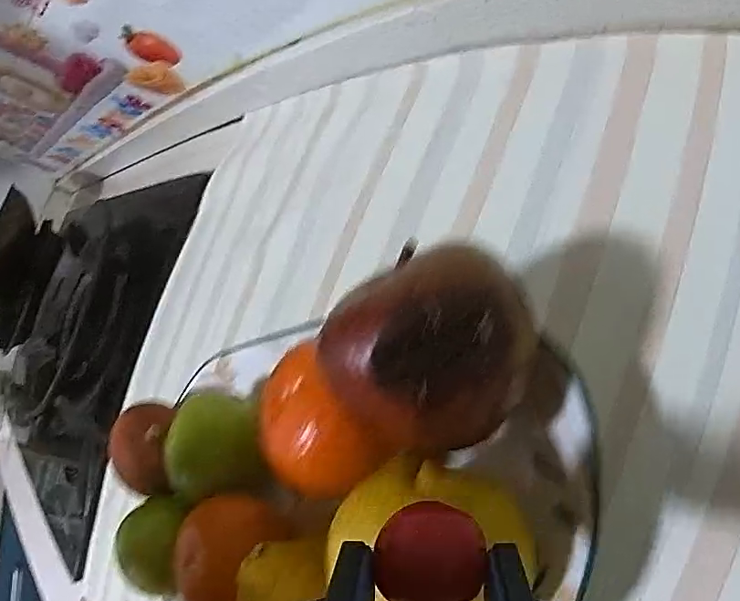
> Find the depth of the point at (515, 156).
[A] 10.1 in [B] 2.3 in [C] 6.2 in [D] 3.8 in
[A] 10.1 in
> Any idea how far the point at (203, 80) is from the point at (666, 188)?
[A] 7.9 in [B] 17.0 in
[B] 17.0 in
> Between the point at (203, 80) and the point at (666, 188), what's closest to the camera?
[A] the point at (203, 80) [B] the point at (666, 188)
[B] the point at (666, 188)
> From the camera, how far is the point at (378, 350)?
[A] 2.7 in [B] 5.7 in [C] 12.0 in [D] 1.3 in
[B] 5.7 in
